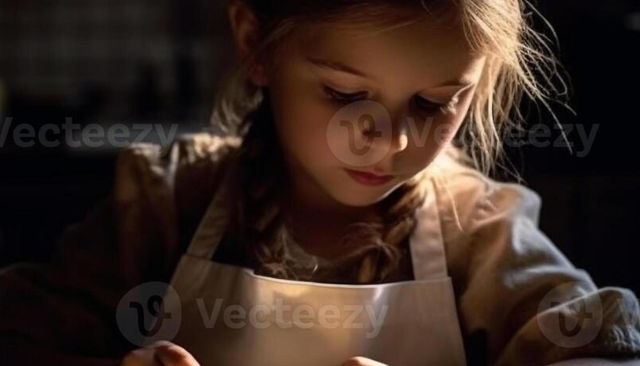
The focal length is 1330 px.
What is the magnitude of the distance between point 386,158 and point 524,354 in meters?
0.23

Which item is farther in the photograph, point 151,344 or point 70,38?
point 70,38

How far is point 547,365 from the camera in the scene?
3.69 feet

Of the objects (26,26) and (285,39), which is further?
(26,26)

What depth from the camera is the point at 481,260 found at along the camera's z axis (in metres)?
1.25

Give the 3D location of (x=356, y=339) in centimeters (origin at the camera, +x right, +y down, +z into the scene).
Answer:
(3, 14, 122)

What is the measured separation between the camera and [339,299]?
1.21 meters

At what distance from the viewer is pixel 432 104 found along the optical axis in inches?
43.6

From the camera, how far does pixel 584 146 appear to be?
2820mm

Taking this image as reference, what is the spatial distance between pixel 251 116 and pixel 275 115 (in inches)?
4.5

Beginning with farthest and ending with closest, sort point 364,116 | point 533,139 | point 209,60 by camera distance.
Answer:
point 209,60 > point 533,139 > point 364,116

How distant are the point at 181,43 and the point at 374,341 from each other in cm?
223

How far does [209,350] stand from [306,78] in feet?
0.95

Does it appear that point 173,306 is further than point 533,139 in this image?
No

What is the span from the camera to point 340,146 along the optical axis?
3.66 feet

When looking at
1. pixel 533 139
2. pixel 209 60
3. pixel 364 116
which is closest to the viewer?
pixel 364 116

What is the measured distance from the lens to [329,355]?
4.00ft

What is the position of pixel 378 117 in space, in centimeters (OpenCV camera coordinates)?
(5, -5, 108)

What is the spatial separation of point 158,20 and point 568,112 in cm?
107

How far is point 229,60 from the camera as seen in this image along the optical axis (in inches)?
132

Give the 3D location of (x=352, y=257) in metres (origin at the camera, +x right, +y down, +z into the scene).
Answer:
(0.03, 0.07, 1.28)

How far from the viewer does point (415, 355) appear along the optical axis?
1.23 metres

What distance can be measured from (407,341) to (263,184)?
0.21 metres
